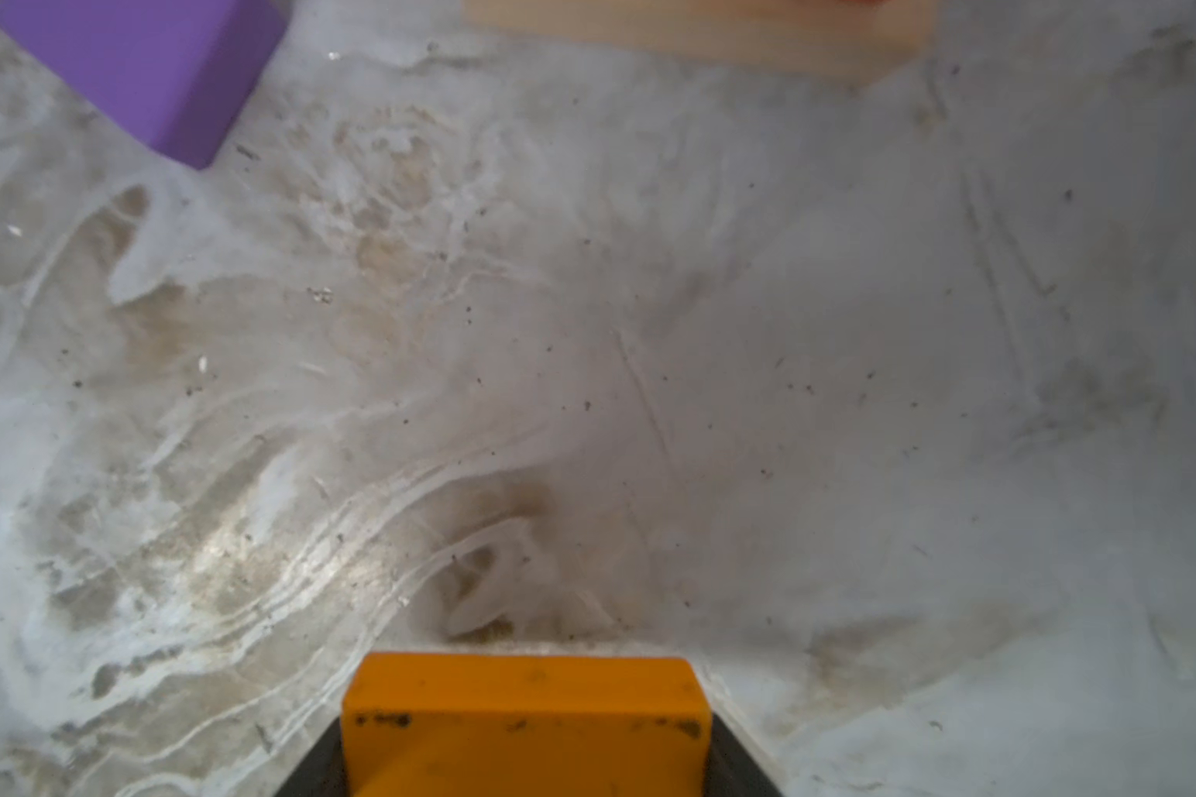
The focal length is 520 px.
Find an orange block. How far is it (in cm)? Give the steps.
Pixel: (509, 756)
Edges: (345, 755), (705, 761)
Span in the image = √((705 - 345)² + (761 - 755)²) = 360 px
Real span ≈ 5.6 cm
Depth = focal length × real span / span in the image = 520 × 5.6 / 360 = 8.1 cm
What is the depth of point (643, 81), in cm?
9.6
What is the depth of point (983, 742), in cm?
12.9
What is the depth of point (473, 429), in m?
0.11
